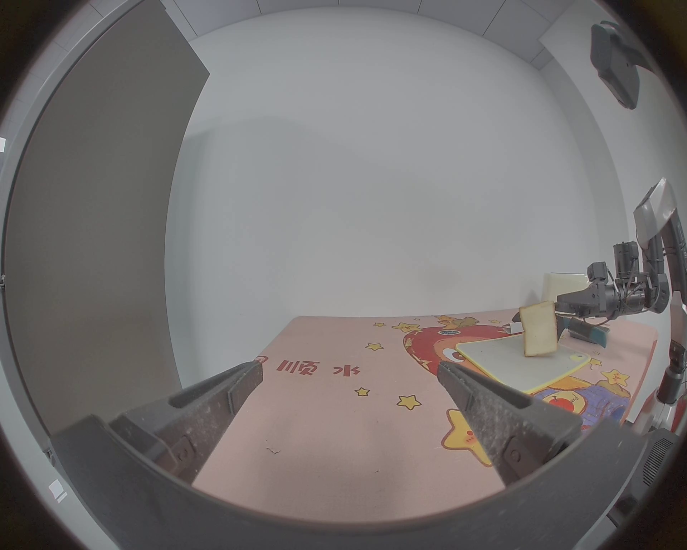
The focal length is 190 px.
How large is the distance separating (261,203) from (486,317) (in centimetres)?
88.7

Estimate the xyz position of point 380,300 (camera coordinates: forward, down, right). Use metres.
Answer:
(0.619, 0.088, 0.129)

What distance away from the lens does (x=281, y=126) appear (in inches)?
23.45

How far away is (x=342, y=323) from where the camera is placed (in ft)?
1.808

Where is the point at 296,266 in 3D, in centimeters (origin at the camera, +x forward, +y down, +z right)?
(61.4, -2.8, -15.3)

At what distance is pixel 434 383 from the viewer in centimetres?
23.5

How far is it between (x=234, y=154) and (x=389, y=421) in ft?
2.977

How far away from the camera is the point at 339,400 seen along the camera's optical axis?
213 mm

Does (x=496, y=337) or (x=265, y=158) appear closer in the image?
(x=496, y=337)

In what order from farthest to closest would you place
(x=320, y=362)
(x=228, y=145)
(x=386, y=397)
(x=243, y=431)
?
(x=228, y=145)
(x=320, y=362)
(x=386, y=397)
(x=243, y=431)

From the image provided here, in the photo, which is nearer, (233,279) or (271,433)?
(271,433)

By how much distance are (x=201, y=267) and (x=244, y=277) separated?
0.652 feet

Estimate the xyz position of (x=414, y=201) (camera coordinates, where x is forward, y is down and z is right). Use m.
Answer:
(0.608, -0.259, 0.252)

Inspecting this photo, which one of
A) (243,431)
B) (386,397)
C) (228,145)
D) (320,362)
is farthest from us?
(228,145)

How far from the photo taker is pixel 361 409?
0.195 metres

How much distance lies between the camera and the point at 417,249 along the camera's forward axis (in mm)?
614

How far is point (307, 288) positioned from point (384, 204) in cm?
39.0

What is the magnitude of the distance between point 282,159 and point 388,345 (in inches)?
27.34

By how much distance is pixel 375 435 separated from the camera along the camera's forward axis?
0.153 metres

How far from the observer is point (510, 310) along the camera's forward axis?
0.600m

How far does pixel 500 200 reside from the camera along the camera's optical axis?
2.003ft

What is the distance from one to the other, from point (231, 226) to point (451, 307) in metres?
0.857

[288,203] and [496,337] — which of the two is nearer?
[496,337]
